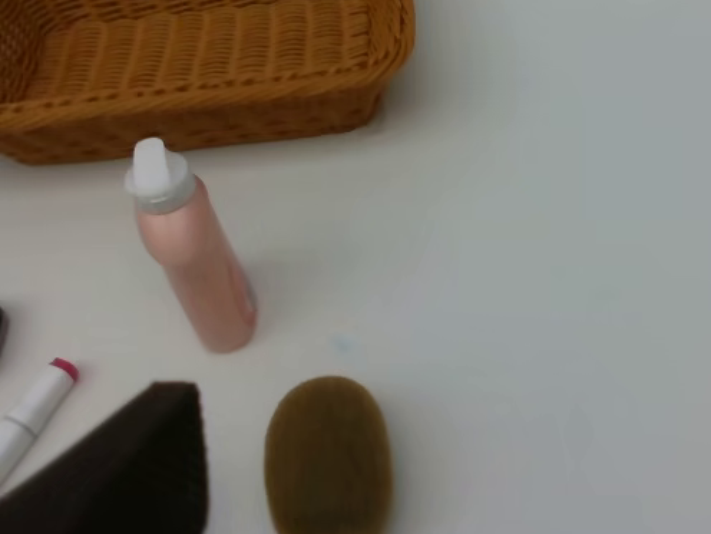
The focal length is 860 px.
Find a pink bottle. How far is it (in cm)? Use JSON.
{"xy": [182, 236], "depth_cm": 37.6}
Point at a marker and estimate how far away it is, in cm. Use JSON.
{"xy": [46, 394], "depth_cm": 42.7}
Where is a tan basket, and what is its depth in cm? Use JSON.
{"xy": [255, 27], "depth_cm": 62.1}
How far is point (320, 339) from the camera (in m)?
0.445
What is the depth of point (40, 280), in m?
0.487
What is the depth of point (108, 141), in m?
0.520
